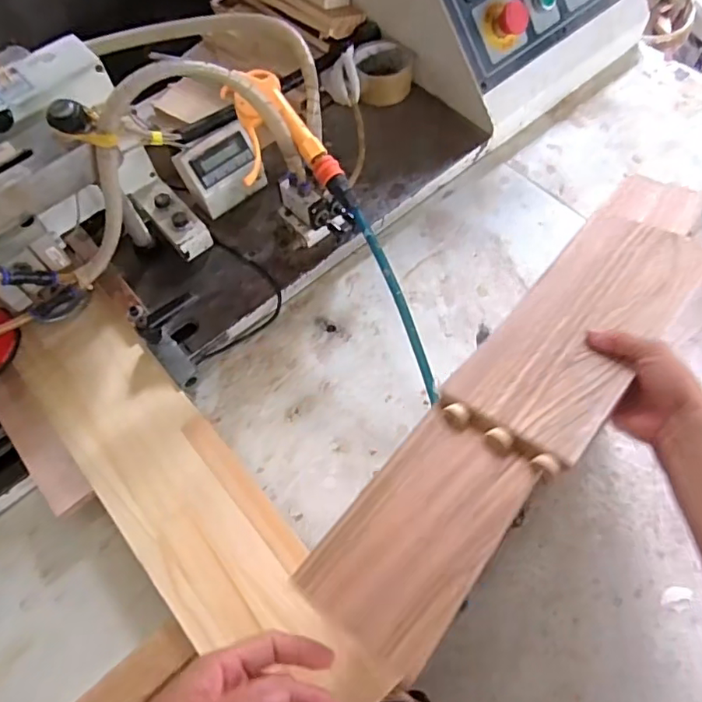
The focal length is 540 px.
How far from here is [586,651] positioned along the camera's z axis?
1.105 m

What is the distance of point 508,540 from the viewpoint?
4.232 feet

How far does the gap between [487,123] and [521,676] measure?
42.98 inches

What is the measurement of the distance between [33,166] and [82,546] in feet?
1.182

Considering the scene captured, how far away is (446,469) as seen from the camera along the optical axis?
16.38 inches

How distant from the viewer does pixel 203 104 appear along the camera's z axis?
0.866 meters

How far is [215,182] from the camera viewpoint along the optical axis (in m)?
0.637

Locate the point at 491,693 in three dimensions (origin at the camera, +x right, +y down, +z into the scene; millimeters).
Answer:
(302, 737, 1151)

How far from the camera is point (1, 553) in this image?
531 millimetres

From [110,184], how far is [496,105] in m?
0.491

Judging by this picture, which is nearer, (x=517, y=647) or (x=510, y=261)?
(x=510, y=261)

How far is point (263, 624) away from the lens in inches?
17.88

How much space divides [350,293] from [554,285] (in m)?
0.235

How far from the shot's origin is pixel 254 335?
632 mm

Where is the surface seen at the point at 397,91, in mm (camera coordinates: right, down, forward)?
(65, -364, 751)

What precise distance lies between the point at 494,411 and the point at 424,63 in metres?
0.536

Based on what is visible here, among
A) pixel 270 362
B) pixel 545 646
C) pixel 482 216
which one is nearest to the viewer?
pixel 270 362

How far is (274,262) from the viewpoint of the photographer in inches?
25.57

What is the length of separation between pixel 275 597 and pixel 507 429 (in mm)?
246

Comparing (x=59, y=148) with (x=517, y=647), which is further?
(x=517, y=647)

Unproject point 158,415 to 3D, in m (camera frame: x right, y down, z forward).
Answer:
(-0.198, 0.066, 0.550)

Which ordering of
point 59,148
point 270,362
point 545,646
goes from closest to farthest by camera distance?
point 59,148 → point 270,362 → point 545,646

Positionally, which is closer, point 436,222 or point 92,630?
point 92,630
